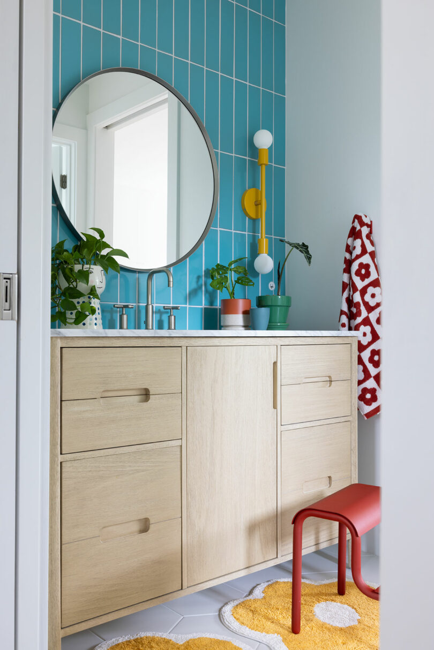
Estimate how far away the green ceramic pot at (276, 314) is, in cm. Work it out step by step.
Endpoints: (273, 294), (273, 329)
True size ≈ 15.2 cm
Size in pixels = 329 - 294 = 35 px
Focal length ≈ 540 px
Distance from the camera = focal length × true size / size in pixels = 540 × 15.2 / 35 = 234.5 cm
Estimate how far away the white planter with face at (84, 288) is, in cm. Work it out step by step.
Endpoints: (81, 264), (81, 329)
True size ≈ 20.9 cm
Size in pixels = 329 - 264 = 65 px
Distance from the camera = focal length × true size / size in pixels = 540 × 20.9 / 65 = 173.6 cm
